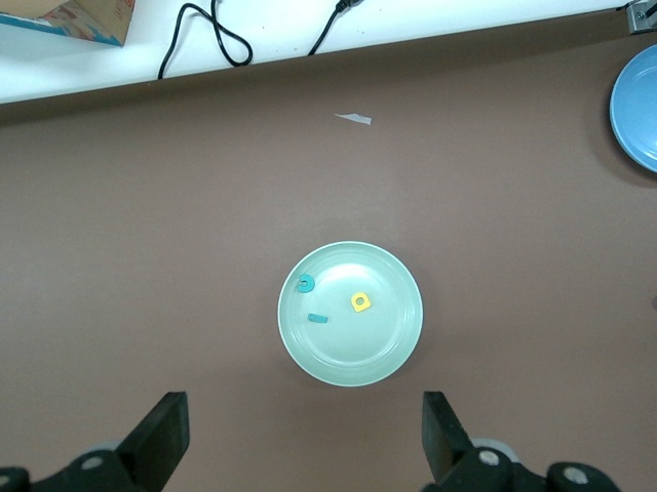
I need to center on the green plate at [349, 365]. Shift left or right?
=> right
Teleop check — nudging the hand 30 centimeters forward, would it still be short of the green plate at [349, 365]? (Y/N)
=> Y
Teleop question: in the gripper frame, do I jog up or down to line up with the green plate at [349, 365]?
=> down
